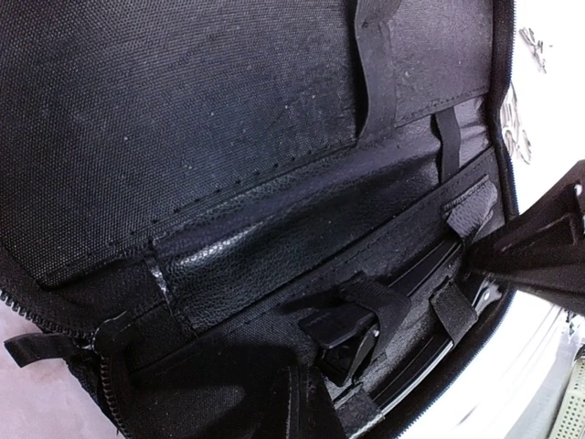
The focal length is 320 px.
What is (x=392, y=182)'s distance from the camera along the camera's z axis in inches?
4.33

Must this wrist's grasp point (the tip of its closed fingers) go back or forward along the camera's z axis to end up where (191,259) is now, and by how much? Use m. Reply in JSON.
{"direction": "back", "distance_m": 0.020}

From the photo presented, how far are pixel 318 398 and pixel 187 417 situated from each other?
0.039 metres

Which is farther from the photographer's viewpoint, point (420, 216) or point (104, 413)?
point (420, 216)

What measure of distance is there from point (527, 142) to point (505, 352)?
172 millimetres

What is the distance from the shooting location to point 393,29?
0.087 m

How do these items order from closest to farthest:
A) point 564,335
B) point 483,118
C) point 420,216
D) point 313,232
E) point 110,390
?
point 110,390 < point 313,232 < point 420,216 < point 483,118 < point 564,335

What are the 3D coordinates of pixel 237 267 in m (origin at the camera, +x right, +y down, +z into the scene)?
(-0.014, 0.012, 0.082)

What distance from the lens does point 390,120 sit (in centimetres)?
10.0

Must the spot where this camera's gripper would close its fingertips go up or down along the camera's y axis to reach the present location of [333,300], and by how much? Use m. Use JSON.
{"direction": "up", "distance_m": 0.025}

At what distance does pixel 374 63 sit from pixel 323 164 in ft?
0.114

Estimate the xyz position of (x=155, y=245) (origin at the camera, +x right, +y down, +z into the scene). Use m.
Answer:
(-0.031, 0.006, 0.069)

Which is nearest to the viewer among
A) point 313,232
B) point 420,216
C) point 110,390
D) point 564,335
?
point 110,390

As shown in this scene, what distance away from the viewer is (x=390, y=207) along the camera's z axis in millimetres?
112

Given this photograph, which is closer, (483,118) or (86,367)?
(86,367)

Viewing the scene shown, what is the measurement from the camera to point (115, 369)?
0.063 m

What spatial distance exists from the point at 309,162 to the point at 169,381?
71 mm

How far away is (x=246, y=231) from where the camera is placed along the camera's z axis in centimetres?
8.1

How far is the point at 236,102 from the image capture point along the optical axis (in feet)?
0.229

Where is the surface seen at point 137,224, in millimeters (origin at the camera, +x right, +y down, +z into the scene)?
(-34, 1, 65)

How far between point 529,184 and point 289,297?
0.231 m

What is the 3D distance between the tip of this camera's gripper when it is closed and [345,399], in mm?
26

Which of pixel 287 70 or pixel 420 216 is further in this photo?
pixel 420 216

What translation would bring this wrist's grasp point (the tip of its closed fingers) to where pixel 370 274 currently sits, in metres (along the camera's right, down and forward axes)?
(0.025, -0.032, 0.015)

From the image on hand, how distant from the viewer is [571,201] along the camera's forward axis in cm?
10.4

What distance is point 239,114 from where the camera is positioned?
0.071 meters
